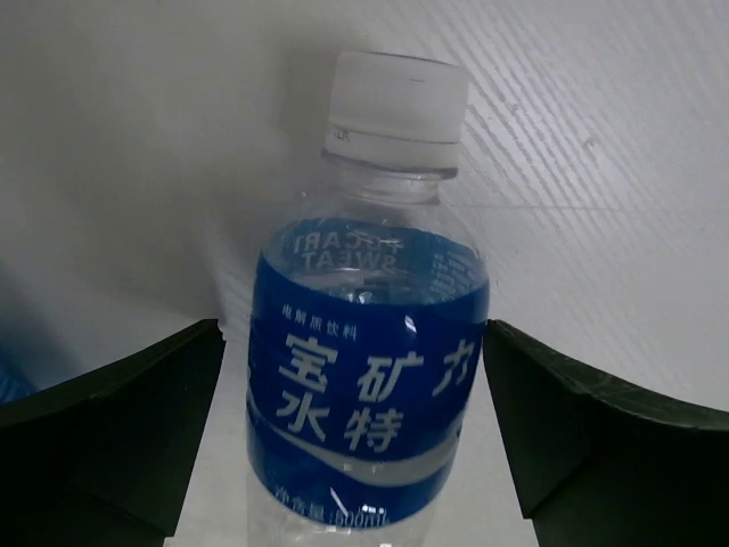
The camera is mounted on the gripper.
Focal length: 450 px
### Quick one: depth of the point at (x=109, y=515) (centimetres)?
8.7

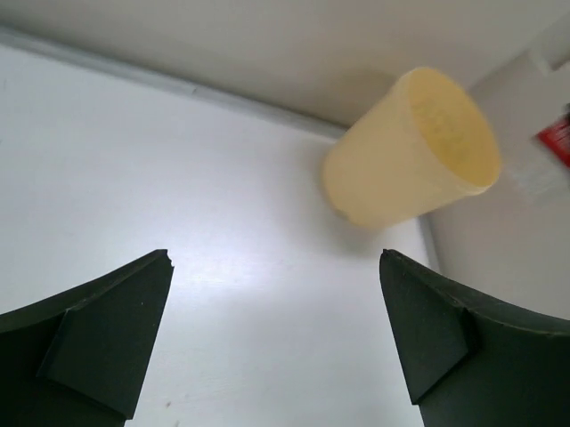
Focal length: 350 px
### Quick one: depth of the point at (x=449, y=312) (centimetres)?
8.5

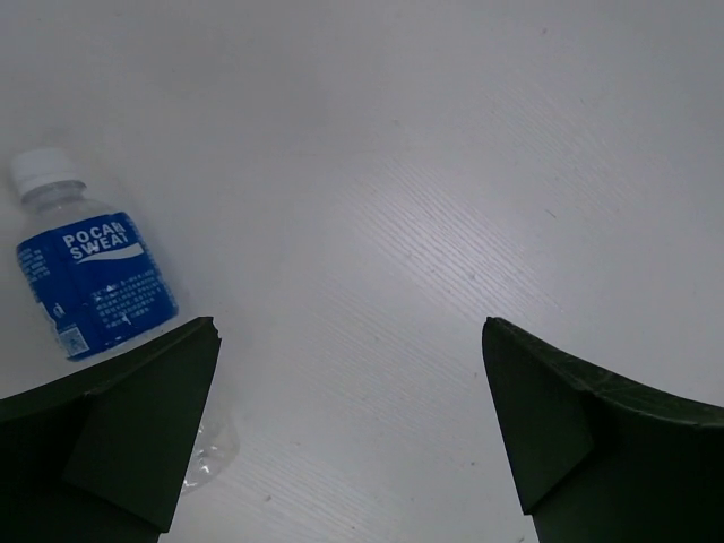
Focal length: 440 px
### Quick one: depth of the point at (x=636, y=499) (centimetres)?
6.7

